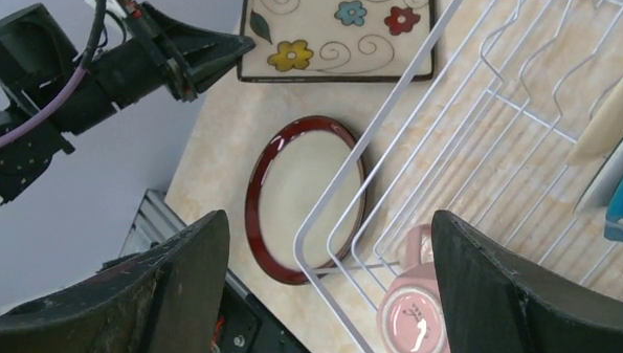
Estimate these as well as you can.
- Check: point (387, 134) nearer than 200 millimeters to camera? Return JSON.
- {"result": false}
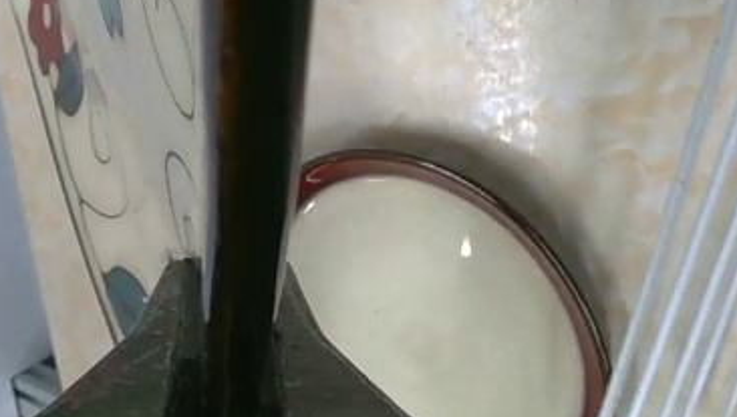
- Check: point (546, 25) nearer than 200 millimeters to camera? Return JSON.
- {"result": false}
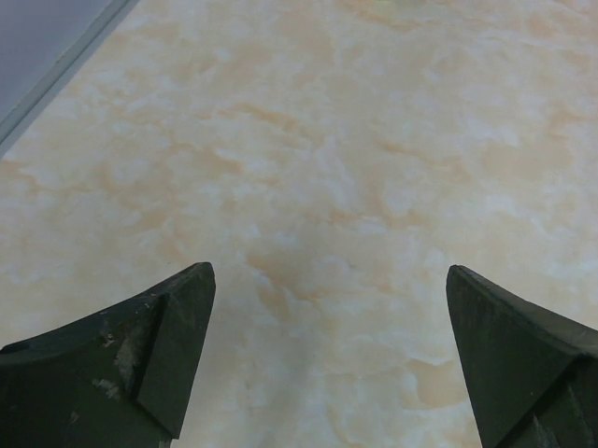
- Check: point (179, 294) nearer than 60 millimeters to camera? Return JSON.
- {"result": false}
